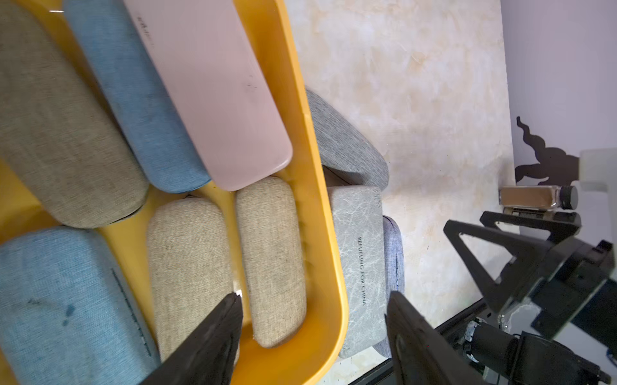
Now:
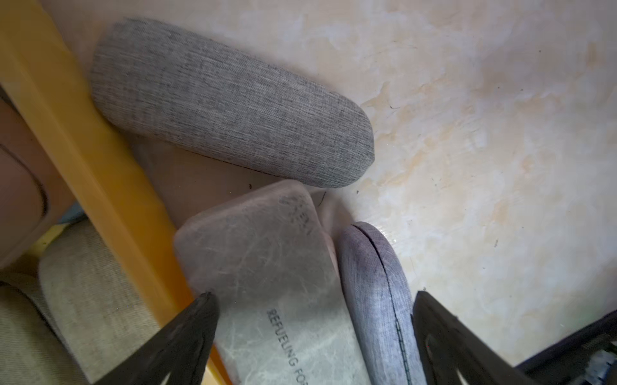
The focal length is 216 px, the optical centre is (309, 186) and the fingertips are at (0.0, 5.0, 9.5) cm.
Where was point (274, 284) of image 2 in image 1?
[363, 225]
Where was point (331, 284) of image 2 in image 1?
[382, 233]
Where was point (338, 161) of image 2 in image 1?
[376, 181]
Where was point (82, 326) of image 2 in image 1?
[258, 232]
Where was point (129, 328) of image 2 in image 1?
[279, 238]
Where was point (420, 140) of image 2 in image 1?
[399, 182]
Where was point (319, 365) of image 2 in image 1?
[370, 273]
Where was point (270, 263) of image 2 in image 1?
[363, 215]
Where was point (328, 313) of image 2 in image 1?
[378, 246]
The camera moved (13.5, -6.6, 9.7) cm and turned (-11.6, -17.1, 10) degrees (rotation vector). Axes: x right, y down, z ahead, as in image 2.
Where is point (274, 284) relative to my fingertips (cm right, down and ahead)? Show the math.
In image 1: (363, 225)
Lens distortion: small
With the camera's turn undone = (363, 225) rotated by (11.6, 17.1, -10) degrees = (441, 166)
Parallax in x = 441 - 274 = 167 px
Pixels from centre = 441 - 309 = 132 px
Depth = (focal length * move right - pixels from centre * move ahead) / parallax = (216 * 13.5 - 132 * 9.7) / 167 = (2916 - 1280.4) / 167 = 1635.6 / 167 = 9.8 cm
Right of the camera ≈ -1.6 cm
Down from the camera ≈ 4.2 cm
From the fingertips = (right, down, depth) - fingertips = (-1.6, 4.2, 9.8) - (0.0, 5.0, 9.5) = (-1.6, -0.8, 0.3) cm
Between the fingers? maybe
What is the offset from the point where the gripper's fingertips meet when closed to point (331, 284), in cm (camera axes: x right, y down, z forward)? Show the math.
In image 1: (382, 233)
Lens distortion: small
With the camera's turn undone = (382, 233) rotated by (11.6, 17.1, -10) degrees = (467, 171)
Parallax in x = 467 - 331 = 136 px
Pixels from centre = 467 - 309 = 158 px
Depth = (focal length * move right - pixels from centre * move ahead) / parallax = (216 * 13.5 - 158 * 9.7) / 136 = (2916 - 1532.6) / 136 = 1383.4 / 136 = 10.2 cm
Right of the camera ≈ 1.0 cm
Down from the camera ≈ 4.4 cm
From the fingertips = (right, down, depth) - fingertips = (1.0, 4.4, 10.2) - (0.0, 5.0, 9.5) = (1.0, -0.6, 0.7) cm
Between the fingers? maybe
